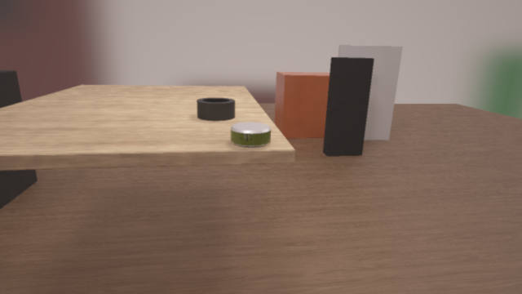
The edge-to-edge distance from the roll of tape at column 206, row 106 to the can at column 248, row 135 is 174 mm.
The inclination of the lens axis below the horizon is 17 degrees.
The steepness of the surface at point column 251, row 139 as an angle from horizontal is 90 degrees.
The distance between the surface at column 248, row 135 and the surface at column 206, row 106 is 269 mm.
